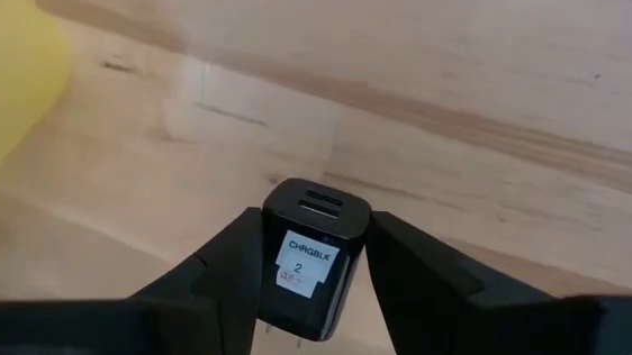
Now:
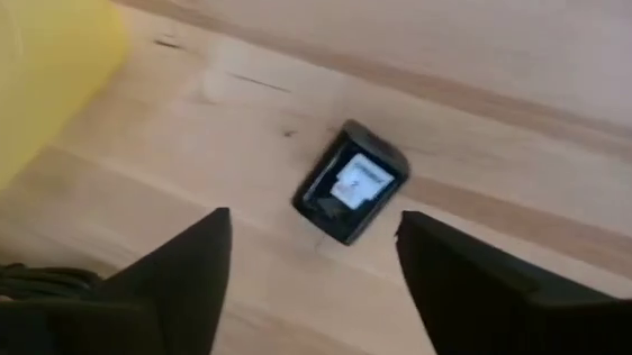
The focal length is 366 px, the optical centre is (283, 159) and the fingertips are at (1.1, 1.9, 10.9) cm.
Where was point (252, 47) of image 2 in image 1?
[224, 71]
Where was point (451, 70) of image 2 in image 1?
[482, 100]
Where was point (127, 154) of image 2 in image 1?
[77, 200]
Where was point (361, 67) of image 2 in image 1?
[363, 97]
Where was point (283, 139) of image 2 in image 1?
[266, 186]
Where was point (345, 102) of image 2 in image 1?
[343, 141]
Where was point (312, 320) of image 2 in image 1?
out of view
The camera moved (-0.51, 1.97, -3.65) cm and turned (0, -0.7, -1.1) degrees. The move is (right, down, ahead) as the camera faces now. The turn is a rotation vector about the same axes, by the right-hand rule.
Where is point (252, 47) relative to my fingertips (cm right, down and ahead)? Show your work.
In image 1: (224, 71)
Lens distortion: small
With the camera's turn undone = (224, 71) rotated by (0, 0.7, 1.1) degrees = (230, 70)
Parallax in y = 70 - 47 = 23 px
Pixels from centre = 70 - 159 = -89 px
Depth = (focal length * move down - pixels from centre * move ahead) / parallax = (366 * 1.97 - (-89) * (-3.65)) / 23 = (721.02 - 324.85) / 23 = 396.17 / 23 = 17.2 cm
Right of the camera = (x - centre x) * depth / focal length = (252 - 283) * 17.2 / 366 = -1.5 cm
Down from the camera = (y - centre y) * depth / focal length = (47 - 159) * 17.2 / 366 = -5.3 cm
Offset = (right, down, depth) - fingertips = (-1.5, -5.3, 17.2) - (1.1, 1.9, 10.9) = (-2.6, -7.2, 6.3) cm
Between the fingers? no
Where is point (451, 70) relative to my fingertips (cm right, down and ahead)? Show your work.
In image 1: (482, 100)
Lens distortion: small
With the camera's turn undone = (482, 100) rotated by (0, 0.7, 1.1) degrees = (489, 104)
Parallax in x = 489 - 451 = 38 px
Pixels from centre = 489 - 283 = 206 px
Depth = (focal length * move right - pixels from centre * move ahead) / parallax = (366 * (-0.51) - 206 * (-3.65)) / 38 = (-186.66 - (-751.9)) / 38 = 565.24 / 38 = 14.9 cm
Right of the camera = (x - centre x) * depth / focal length = (451 - 283) * 14.9 / 366 = 6.8 cm
Down from the camera = (y - centre y) * depth / focal length = (70 - 159) * 14.9 / 366 = -3.6 cm
Offset = (right, down, depth) - fingertips = (6.8, -3.6, 14.9) - (1.1, 1.9, 10.9) = (5.7, -5.5, 4.0) cm
Between the fingers? no
